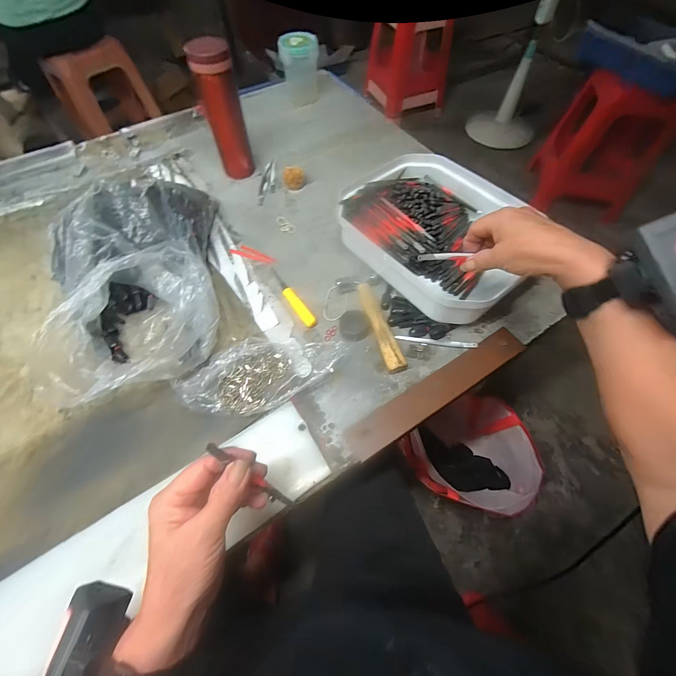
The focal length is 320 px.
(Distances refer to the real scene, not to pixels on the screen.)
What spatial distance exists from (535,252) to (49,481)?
54.2 cm

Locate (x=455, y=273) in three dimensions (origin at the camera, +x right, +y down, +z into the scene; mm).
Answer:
(172, -94, 464)

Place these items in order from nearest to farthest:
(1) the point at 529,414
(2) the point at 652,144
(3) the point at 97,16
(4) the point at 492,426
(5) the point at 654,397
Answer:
(5) the point at 654,397 < (4) the point at 492,426 < (1) the point at 529,414 < (2) the point at 652,144 < (3) the point at 97,16

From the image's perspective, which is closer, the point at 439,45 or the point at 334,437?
the point at 334,437

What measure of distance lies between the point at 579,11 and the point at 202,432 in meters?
2.28

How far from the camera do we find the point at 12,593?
0.28 m

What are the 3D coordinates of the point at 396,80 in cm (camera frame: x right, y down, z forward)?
(32.8, -143.3, 176.5)

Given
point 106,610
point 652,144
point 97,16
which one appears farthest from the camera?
point 97,16

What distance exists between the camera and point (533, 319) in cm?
44.1

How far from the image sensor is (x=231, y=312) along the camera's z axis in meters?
0.45

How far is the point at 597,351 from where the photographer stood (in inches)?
10.43

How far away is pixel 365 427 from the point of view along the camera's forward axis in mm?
365

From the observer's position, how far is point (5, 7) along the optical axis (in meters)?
1.11

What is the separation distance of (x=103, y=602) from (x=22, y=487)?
21.9 cm

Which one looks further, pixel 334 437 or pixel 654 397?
pixel 334 437

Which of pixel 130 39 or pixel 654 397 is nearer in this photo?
pixel 654 397

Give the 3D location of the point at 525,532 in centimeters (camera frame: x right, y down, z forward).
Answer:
(53.2, 55.1, 90.1)

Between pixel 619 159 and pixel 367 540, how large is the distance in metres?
1.82

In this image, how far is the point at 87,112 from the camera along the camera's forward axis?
1.40 m

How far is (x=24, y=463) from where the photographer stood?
1.153ft

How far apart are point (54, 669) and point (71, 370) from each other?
0.26 m

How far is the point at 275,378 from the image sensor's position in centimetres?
39.1

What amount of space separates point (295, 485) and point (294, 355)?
0.507ft
